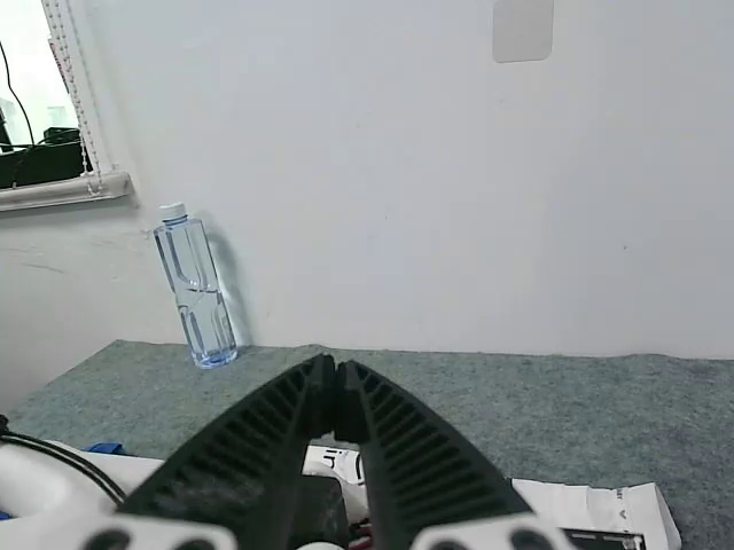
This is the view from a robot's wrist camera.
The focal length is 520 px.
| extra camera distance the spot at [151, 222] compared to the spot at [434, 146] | 18 centimetres. |
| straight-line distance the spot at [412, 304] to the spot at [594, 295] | 21 centimetres. |
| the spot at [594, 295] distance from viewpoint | 57 centimetres. |
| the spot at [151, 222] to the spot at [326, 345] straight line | 31 centimetres. |
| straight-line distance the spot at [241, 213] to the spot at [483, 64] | 36 centimetres. |
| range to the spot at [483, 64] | 53 centimetres. |
